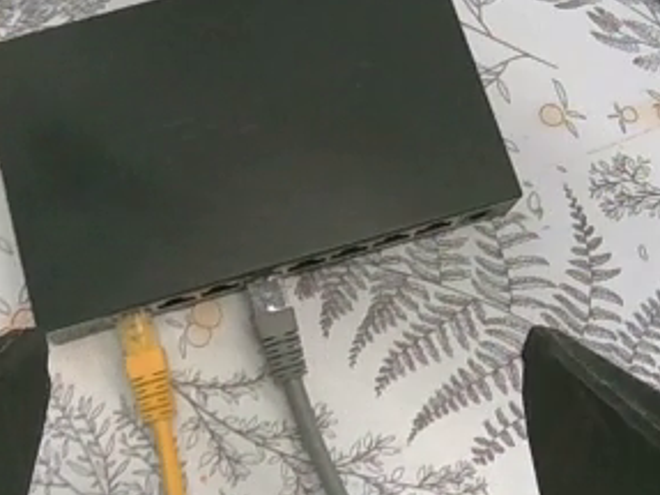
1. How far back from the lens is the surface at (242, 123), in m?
0.291 metres from the camera.
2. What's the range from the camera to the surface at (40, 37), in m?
Roughly 0.295 metres.
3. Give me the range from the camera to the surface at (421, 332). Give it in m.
0.304 metres from the camera.
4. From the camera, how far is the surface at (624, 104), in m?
0.325 metres or so.
